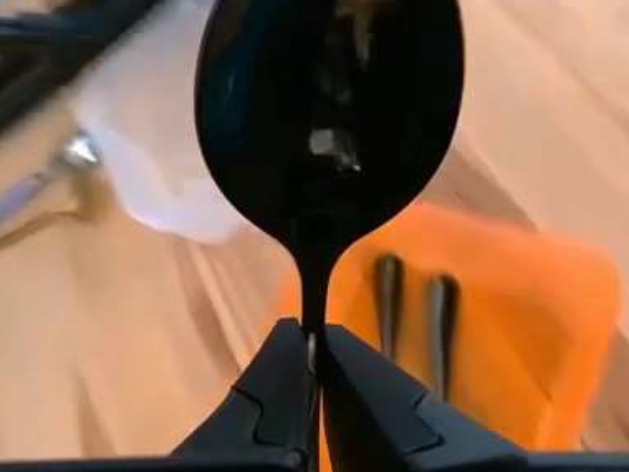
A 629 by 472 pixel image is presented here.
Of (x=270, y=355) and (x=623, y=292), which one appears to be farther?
(x=623, y=292)

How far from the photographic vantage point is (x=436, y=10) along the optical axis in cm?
9.0

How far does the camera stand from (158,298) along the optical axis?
336mm

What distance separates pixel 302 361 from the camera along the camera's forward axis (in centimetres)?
8.4

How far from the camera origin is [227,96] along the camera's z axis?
9.0 centimetres

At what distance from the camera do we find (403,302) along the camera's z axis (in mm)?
285

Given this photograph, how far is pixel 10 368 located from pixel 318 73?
14.17 inches

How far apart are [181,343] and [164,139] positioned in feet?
0.48

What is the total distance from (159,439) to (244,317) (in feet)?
0.28

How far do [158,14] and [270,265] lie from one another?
0.24 meters

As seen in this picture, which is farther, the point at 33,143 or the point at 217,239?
the point at 33,143

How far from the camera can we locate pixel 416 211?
0.30m

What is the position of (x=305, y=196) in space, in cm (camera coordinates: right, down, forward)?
(-0.2, -0.7, 9.5)

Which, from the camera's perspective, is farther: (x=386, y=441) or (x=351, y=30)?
(x=351, y=30)

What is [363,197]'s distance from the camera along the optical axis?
0.316 feet

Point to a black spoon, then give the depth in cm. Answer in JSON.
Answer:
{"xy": [326, 95], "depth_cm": 9.1}

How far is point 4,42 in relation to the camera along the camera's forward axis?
0.39 m

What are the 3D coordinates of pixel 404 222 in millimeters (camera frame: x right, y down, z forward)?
(49, -7, 301)
